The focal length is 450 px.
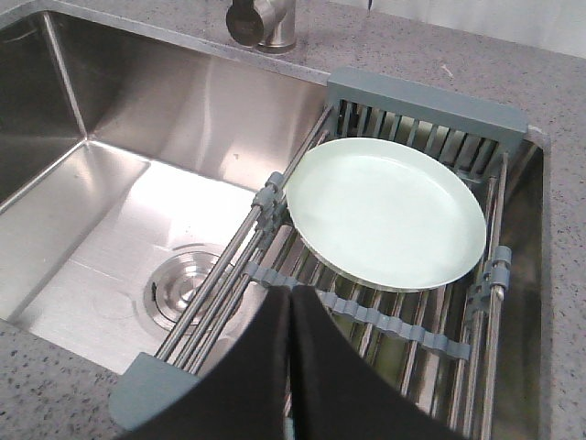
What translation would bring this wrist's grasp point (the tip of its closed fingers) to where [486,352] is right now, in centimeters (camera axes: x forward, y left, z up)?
(15.8, -11.9, -5.9)

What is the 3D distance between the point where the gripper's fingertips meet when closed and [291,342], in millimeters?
26

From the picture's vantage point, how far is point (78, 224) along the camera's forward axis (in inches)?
22.45

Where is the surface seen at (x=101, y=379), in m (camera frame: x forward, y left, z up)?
(0.239, 0.099, -0.091)

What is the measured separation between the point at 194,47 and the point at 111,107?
181mm

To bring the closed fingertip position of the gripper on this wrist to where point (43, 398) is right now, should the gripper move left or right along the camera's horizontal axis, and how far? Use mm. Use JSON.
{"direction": "left", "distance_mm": 126}

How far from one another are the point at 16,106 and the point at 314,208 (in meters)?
0.401

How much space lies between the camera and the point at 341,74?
0.463 m

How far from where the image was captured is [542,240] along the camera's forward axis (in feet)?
1.097

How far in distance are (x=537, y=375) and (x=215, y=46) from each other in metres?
0.423

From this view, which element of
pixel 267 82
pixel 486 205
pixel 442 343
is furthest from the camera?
pixel 267 82

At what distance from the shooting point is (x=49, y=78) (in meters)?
0.584

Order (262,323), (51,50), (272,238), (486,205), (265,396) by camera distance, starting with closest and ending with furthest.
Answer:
(265,396) → (262,323) → (272,238) → (486,205) → (51,50)

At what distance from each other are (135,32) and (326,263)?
358 millimetres

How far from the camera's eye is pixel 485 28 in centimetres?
54.8

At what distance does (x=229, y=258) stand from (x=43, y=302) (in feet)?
0.945

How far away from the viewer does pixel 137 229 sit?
1.877 ft

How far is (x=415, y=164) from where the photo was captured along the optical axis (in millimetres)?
461

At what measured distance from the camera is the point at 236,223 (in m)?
0.579

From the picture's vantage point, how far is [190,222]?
1.904 feet

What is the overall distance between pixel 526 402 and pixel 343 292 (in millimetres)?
150

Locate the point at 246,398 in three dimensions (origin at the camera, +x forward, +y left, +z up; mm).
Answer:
(68, 7, -29)

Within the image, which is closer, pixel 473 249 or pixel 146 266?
pixel 473 249

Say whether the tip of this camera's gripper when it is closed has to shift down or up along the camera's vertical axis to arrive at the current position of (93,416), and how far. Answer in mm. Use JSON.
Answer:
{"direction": "down", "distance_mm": 74}

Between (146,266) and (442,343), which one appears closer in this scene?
(442,343)

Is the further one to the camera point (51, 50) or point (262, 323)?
point (51, 50)

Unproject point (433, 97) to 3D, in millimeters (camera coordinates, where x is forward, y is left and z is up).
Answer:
(442, -138, 105)
